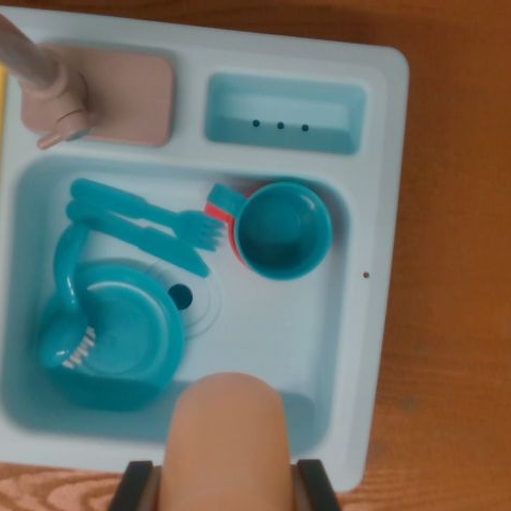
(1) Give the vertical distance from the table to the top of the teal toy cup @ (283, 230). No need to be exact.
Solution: Its top is 0.11 meters up.
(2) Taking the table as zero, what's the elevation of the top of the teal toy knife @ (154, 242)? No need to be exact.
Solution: It reaches 0.04 meters.
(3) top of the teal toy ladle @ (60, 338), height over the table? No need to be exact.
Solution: It reaches 0.08 meters.
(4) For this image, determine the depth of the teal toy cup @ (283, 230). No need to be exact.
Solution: 0.42 meters, roughly.
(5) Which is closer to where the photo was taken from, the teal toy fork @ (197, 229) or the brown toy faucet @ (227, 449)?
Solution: That would be the brown toy faucet.
